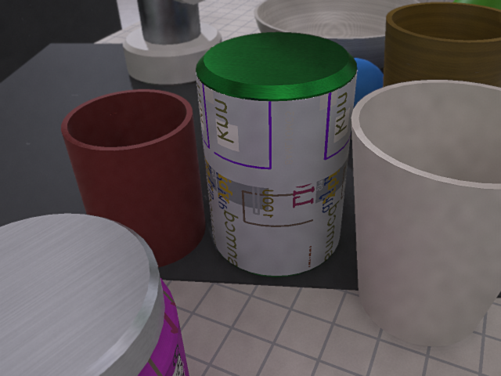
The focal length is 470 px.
Would you say the can seen at (276, 148) lies more than 26 cm from where the camera is?
No.
What's the length of the vector from the mug seen at (142, 172) to the can seen at (276, 148) (centimeters)? Number only.
6.8
What is the depth value of the mug seen at (142, 172) (centimeters)? Number only.
22.7
Depth to the cup seen at (424, 215), please. Give it in centimeters. Number only.
16.6
Camera-to-point at (358, 27) range (centimeters)? Number only.
52.3
Where along the depth axis is the point at (96, 141), counting from the camera (centimeters)? Number only.
27.1
Camera-wise, the point at (242, 5) or the point at (500, 130), which is closer?
point at (500, 130)
